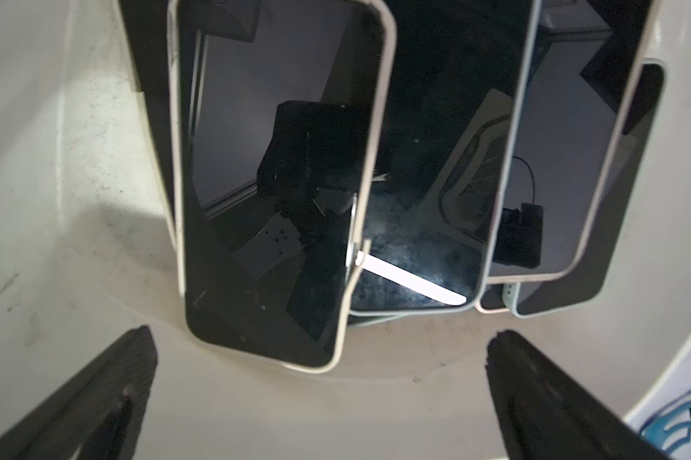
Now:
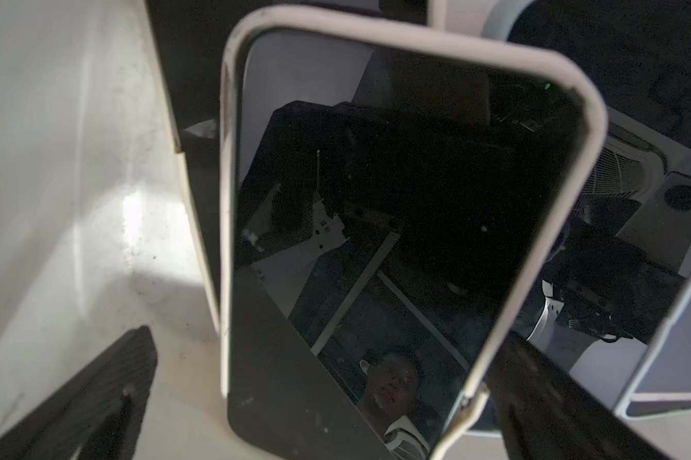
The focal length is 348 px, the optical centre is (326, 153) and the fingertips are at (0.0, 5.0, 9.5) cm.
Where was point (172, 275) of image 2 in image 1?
[136, 207]
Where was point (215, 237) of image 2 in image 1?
[168, 147]
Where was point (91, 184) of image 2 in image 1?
[71, 121]
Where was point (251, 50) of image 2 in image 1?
[187, 3]
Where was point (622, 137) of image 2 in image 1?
[454, 56]
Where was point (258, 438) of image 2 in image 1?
[211, 334]
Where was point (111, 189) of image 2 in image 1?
[86, 128]
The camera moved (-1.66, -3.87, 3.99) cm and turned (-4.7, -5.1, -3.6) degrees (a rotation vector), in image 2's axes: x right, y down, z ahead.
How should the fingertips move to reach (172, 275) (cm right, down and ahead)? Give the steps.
Same point in image 1: (136, 207)
Lens distortion: small
With the camera's turn undone = (136, 207) rotated by (4.7, 5.1, 3.6) degrees = (174, 166)
Parallax in y = 166 - 275 = -109 px
Pixels from centre = 166 - 153 = 13 px
Depth = (focal length × move down - pixels from centre × move ahead) / parallax = (348 × (-3.87) - 13 × 3.99) / (-109) = (-1346.76 - 51.87) / (-109) = -1398.63 / (-109) = 12.8 cm
Right of the camera ≈ -5.6 cm
Down from the camera ≈ 4.2 cm
Offset = (right, down, depth) - fingertips = (-5.6, 4.2, 12.8) - (0.0, 5.0, 9.5) = (-5.6, -0.8, 3.3) cm
Between the fingers? no
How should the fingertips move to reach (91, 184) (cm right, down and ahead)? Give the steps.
Same point in image 1: (71, 121)
Lens distortion: small
With the camera's turn undone = (71, 121) rotated by (4.7, 5.1, 3.6) degrees = (116, 80)
Parallax in y = 80 - 184 = -104 px
Pixels from centre = 80 - 153 = -73 px
Depth = (focal length × move down - pixels from centre × move ahead) / parallax = (348 × (-3.87) - (-73) × 3.99) / (-104) = (-1346.76 - (-291.27)) / (-104) = -1055.49 / (-104) = 10.1 cm
Right of the camera = (x - centre x) × depth / focal length = (91 - 326) × 10.1 / 348 = -6.8 cm
Down from the camera = (y - centre y) × depth / focal length = (184 - 153) × 10.1 / 348 = 0.9 cm
Offset = (right, down, depth) - fingertips = (-6.8, 0.9, 10.1) - (0.0, 5.0, 9.5) = (-6.8, -4.1, 0.6) cm
Between the fingers? no
